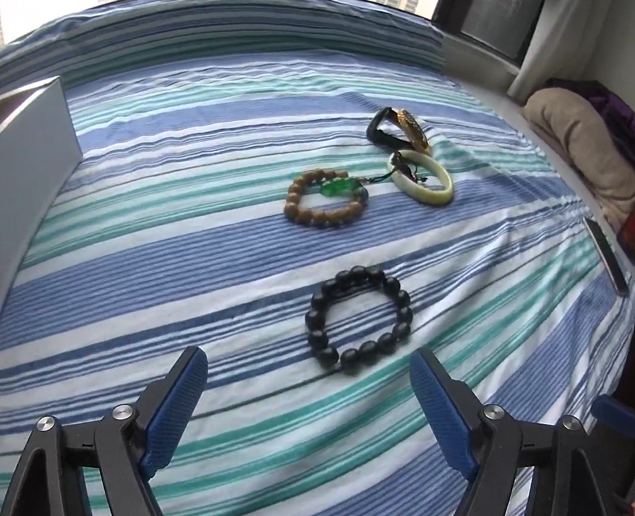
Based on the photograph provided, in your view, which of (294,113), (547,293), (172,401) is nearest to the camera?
(172,401)

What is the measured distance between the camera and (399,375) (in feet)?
0.565

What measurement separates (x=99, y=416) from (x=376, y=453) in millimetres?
164

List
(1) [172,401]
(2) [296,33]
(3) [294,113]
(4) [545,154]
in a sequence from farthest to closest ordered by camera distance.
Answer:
(4) [545,154], (2) [296,33], (3) [294,113], (1) [172,401]

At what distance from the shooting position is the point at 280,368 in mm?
164

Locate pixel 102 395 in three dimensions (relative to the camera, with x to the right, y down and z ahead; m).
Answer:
(-0.125, 0.079, 0.127)

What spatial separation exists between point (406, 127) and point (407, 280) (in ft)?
0.619

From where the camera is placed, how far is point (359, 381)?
0.166 metres

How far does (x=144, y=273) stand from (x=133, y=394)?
82 mm

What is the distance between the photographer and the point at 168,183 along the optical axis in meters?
0.230

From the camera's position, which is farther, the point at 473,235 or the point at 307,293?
the point at 473,235

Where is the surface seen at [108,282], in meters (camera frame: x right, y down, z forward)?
(-0.143, 0.015, 0.168)

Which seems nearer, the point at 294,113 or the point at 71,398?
the point at 71,398

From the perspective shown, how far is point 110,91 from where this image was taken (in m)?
0.318

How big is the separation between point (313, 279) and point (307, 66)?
1.383 feet

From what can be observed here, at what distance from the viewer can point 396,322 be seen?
197 mm

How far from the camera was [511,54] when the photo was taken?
2.817 feet

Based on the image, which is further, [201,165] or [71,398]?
[201,165]

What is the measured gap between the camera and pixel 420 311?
0.204 metres

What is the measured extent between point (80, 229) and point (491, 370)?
34.2 centimetres

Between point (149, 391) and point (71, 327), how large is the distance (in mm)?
130

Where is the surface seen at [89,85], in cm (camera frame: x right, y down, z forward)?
(-38.1, -30.0, 33.0)

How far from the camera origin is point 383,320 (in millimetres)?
196
